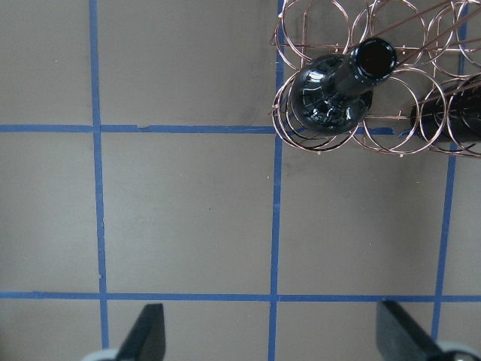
The side offset from the fingertips to the bottle at (331,92) works out to 5.8cm to the right.
